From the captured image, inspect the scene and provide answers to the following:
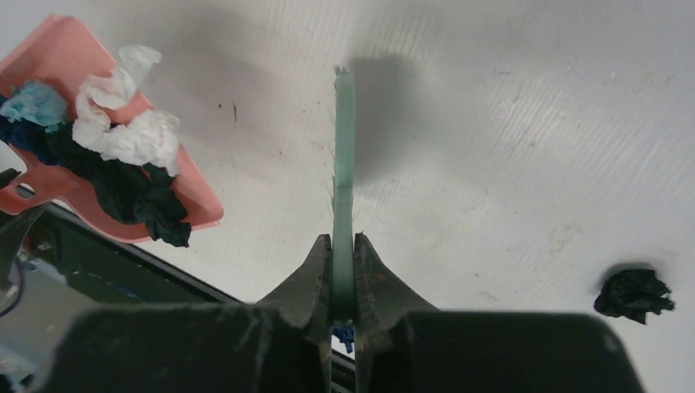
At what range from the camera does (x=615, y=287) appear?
0.874ft

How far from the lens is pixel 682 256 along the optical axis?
0.258m

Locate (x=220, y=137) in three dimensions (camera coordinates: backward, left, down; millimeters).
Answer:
(-345, 121, -57)

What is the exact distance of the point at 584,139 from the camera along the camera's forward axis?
247mm

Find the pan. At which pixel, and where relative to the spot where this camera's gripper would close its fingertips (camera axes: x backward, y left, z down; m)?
(90,78), offset (-0.053, 0.144, -0.085)

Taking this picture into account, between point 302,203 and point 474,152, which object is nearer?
point 474,152

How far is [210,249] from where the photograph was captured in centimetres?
41.5

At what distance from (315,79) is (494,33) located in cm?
13.8

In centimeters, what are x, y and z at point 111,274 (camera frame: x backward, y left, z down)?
(-50.6, 33.6, 11.5)

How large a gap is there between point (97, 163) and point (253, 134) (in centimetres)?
12.8

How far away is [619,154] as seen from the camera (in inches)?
9.59

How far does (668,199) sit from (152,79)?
0.443 m

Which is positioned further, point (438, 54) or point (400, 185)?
point (400, 185)

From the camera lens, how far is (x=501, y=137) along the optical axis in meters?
0.263

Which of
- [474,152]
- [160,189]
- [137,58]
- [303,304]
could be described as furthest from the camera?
[474,152]

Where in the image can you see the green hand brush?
[343,147]

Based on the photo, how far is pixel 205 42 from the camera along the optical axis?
309 millimetres

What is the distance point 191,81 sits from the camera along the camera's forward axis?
0.330m

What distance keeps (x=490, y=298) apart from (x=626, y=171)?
151 millimetres
